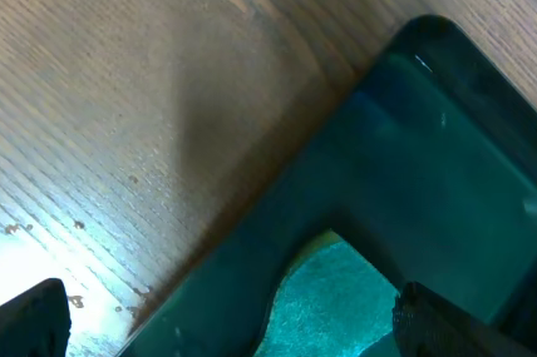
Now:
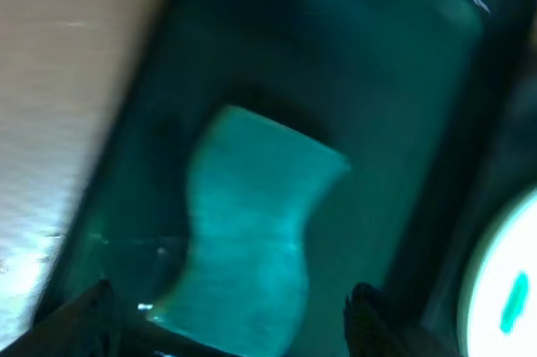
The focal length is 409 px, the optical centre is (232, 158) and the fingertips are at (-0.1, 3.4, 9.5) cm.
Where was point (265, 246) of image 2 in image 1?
out of view
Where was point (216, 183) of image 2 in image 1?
[299, 295]
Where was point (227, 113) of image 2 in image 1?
[327, 236]
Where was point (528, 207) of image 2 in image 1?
out of view
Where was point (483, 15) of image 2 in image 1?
out of view
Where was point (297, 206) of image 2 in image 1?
[361, 341]
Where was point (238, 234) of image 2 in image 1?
[303, 349]
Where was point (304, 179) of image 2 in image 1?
[372, 317]
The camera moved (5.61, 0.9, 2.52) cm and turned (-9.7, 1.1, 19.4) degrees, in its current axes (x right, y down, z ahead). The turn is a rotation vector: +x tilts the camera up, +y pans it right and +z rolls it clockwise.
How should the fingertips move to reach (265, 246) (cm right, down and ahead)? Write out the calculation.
In image 1: out of view, so can't triangulate
Estimated depth ≈ 20.9 cm
Right of the camera = (x - centre x) · depth / focal length = (265 - 232) · 20.9 / 409 = 1.7 cm
Down from the camera = (y - centre y) · depth / focal length = (246 - 158) · 20.9 / 409 = 4.5 cm
Offset = (right, down, depth) - fingertips = (1.7, 4.5, 20.9) - (-0.1, 3.4, 9.5) = (1.8, 1.1, 11.4) cm
Between the fingers? no
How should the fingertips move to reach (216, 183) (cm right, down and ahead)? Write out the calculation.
In image 1: (299, 295)
Lens distortion: small
Corrected for the turn = (299, 295) rotated by (9.7, -1.1, -19.4) degrees = (318, 195)
Disparity in x = 318 - 216 = 102 px
Pixels from centre = 318 - 232 = 86 px
Depth = (focal length · move right - pixels from centre · move ahead) / disparity = (409 · 5.61 - 86 · 2.52) / 102 = (2294.49 - 216.72) / 102 = 2077.77 / 102 = 20.4 cm
Right of the camera = (x - centre x) · depth / focal length = (216 - 232) · 20.4 / 409 = -0.8 cm
Down from the camera = (y - centre y) · depth / focal length = (183 - 158) · 20.4 / 409 = 1.2 cm
Offset = (right, down, depth) - fingertips = (-0.8, 1.2, 20.4) - (-0.1, 3.4, 9.5) = (-0.7, -2.2, 10.9) cm
Between the fingers? no
